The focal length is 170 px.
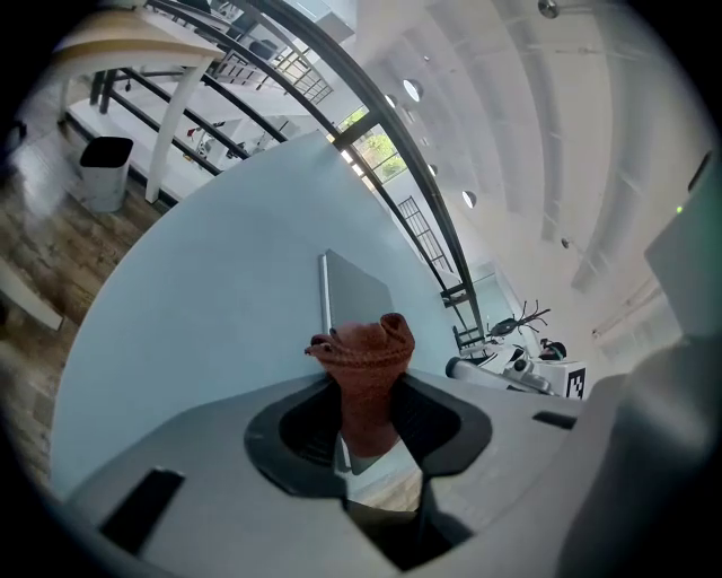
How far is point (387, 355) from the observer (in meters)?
0.081

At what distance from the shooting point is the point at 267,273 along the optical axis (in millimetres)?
124

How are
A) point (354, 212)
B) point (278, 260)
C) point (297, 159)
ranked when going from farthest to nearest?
point (354, 212) → point (297, 159) → point (278, 260)

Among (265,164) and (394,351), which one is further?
(265,164)

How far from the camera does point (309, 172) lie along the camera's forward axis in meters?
0.255

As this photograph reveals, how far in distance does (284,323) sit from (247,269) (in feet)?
0.160

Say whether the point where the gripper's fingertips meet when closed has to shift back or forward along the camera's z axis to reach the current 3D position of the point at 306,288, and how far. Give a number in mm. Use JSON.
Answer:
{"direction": "forward", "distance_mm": 43}

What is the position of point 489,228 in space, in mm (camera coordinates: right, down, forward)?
(3969, -1850, 4537)

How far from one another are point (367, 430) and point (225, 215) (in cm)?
18.4

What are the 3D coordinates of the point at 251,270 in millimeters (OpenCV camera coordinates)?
(-83, -12, 112)

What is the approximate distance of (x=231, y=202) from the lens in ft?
0.375

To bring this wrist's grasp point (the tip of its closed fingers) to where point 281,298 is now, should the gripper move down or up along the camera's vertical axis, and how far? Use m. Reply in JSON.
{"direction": "up", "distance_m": 0.044}

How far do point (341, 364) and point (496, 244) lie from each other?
597.9cm

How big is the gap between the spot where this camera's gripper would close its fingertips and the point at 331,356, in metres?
0.042

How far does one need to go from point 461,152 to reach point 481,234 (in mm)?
2705

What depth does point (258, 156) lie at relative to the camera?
16.2cm

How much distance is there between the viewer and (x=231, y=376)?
7.5 cm

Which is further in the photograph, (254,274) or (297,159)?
(297,159)

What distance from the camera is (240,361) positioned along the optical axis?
0.083 metres

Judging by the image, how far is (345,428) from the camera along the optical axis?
89 mm

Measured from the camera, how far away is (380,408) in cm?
8.6

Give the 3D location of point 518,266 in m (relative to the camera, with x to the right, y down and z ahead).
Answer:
(4.317, -0.555, 3.778)

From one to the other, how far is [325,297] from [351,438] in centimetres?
11.8

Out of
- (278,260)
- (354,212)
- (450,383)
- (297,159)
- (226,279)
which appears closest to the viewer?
(450,383)

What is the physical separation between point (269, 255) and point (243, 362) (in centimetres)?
8.6

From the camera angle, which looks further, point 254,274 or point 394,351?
point 254,274

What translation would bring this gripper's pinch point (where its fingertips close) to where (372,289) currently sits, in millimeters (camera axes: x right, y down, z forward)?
(5, -49, 130)
